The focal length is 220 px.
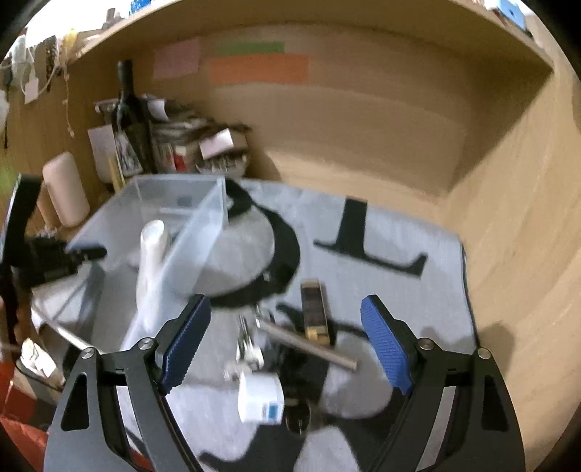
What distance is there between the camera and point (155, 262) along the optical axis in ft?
0.684

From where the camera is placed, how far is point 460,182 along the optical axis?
283mm

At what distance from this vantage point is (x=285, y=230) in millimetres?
302

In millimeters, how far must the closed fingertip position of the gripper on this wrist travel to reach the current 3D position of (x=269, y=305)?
93

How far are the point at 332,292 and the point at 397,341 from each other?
0.536 feet

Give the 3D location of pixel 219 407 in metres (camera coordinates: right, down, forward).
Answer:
(-0.051, 0.131, 0.137)

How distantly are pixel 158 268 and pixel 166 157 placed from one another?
0.249m

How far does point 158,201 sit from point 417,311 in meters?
0.368

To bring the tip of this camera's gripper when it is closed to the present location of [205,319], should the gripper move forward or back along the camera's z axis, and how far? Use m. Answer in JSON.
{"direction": "back", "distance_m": 0.031}

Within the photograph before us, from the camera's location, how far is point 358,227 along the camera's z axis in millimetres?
313

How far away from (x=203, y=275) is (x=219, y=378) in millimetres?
117

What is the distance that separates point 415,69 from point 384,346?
381mm

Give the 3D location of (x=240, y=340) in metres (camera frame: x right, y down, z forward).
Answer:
(-0.039, 0.088, 0.185)

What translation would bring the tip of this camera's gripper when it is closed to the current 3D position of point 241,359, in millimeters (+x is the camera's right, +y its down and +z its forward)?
(-38, 64, 42)

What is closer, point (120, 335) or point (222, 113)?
point (120, 335)

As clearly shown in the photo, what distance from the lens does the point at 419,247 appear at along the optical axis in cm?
28.4

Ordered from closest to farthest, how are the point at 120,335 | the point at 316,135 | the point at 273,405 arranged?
the point at 273,405
the point at 120,335
the point at 316,135

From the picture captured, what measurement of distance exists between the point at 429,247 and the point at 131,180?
0.444 m

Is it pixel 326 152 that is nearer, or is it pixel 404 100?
pixel 404 100

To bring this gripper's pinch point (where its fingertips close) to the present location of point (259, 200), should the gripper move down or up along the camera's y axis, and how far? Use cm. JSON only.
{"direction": "up", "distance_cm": 10.1}

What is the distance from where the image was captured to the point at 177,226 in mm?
293

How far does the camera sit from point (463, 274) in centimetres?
23.5

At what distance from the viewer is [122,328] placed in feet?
0.573

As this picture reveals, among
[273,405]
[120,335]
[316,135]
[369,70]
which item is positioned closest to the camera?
[273,405]

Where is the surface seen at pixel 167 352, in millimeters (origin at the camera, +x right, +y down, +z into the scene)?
(-40, 38, 64)

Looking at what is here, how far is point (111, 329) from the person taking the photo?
17.0cm
